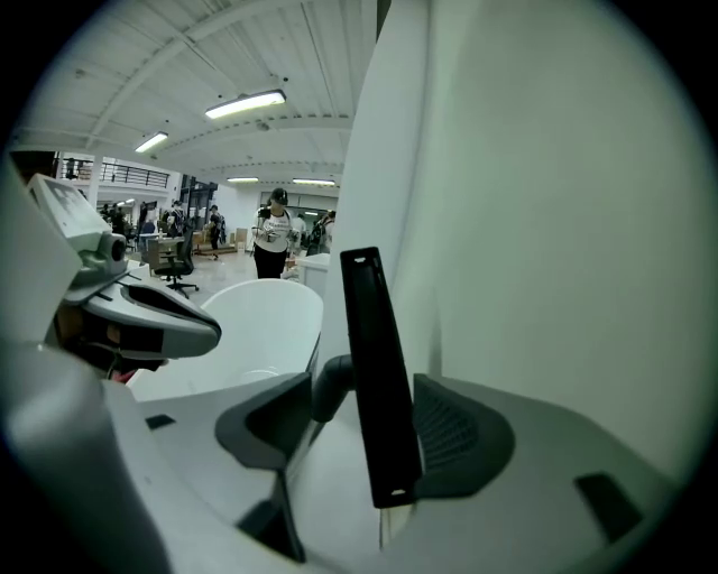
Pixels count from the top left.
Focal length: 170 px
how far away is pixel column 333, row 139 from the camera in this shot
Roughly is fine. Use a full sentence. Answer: Pixel column 333, row 139 is at a depth of 248 cm.
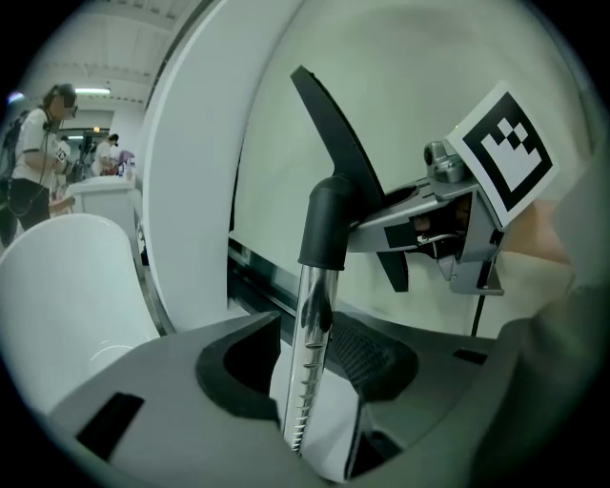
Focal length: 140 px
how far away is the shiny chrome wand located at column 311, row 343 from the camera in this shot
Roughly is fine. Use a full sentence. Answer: The shiny chrome wand located at column 311, row 343 is at a depth of 11 cm.
